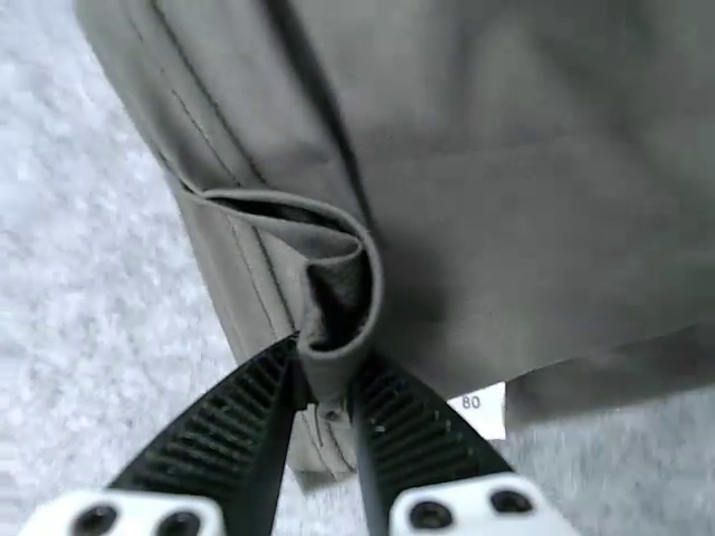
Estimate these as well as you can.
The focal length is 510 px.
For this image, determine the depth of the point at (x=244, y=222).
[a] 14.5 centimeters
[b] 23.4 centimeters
a

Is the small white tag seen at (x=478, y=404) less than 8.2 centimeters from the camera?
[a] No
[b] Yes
a

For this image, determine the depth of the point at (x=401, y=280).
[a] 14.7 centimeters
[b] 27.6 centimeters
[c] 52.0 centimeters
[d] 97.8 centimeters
a

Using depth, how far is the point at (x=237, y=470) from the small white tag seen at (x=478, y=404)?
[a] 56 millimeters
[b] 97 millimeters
b

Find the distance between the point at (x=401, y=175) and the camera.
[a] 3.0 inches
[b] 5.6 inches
b

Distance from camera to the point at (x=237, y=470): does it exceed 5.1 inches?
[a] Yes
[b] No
b

